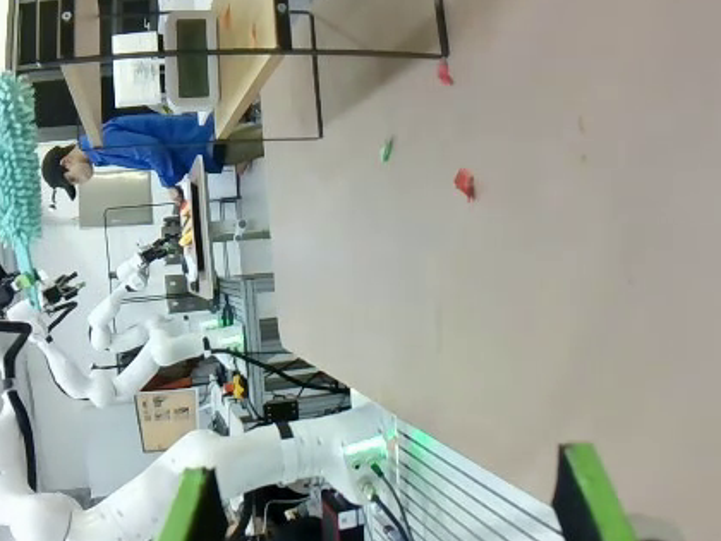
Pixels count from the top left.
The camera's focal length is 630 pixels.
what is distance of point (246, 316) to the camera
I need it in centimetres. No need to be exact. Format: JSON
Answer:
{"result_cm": 321}
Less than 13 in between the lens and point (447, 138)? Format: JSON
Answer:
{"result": false}
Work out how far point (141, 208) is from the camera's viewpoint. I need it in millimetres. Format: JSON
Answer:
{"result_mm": 4559}
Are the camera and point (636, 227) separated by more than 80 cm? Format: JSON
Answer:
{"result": false}
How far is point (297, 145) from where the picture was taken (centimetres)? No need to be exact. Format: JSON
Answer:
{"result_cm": 112}
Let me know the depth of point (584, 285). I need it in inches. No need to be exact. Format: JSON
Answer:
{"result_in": 16}
